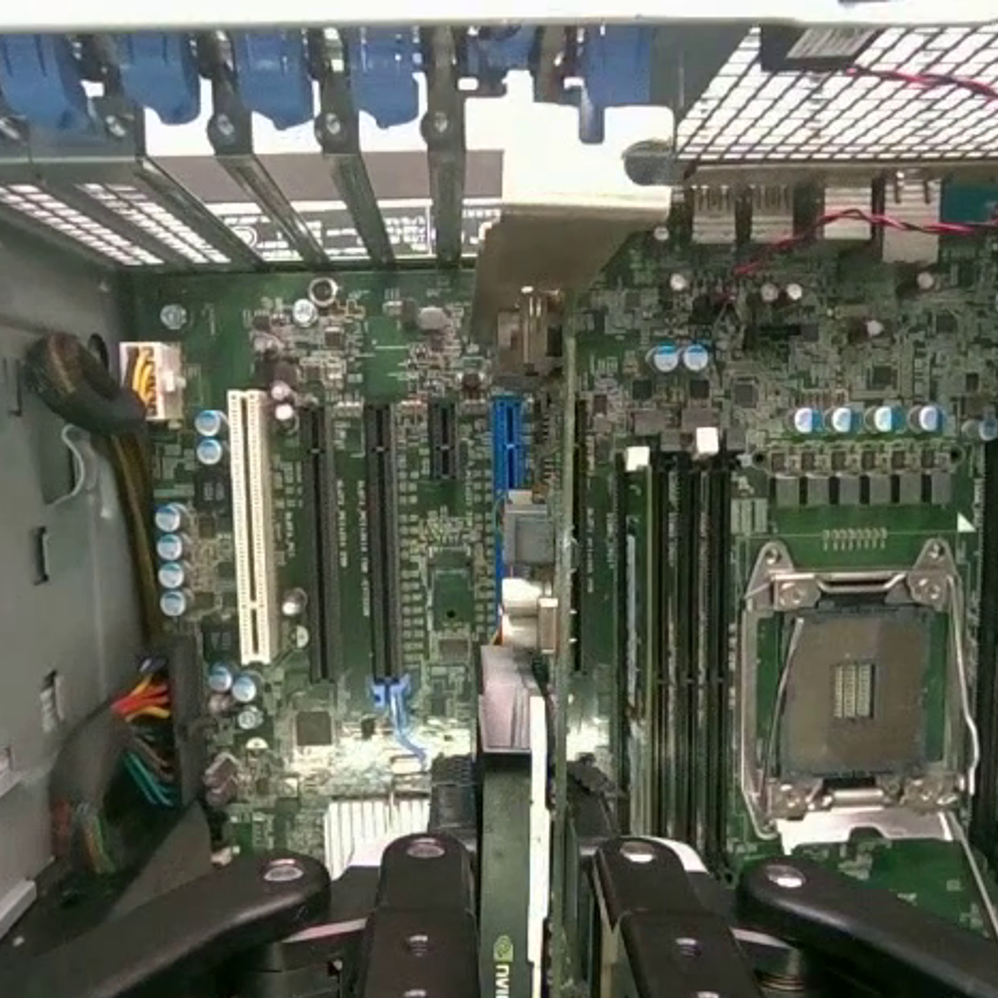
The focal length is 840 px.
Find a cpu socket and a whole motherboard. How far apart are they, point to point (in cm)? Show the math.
Cpu socket: at (851, 710), depth ≈ 28.4 cm
Whole motherboard: at (823, 471), depth ≈ 27.7 cm
Offset in the image plane ≈ 8.2 cm
Depth offset = 28.4 - 27.7 = 0.7 cm
Distance = sqrt(offset in the image plane^2 + depth offset^2) = sqrt(8.2^2 + 0.7^2) = 8.2 cm
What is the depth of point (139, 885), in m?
0.214
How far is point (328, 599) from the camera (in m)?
0.275
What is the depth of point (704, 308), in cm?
26.3
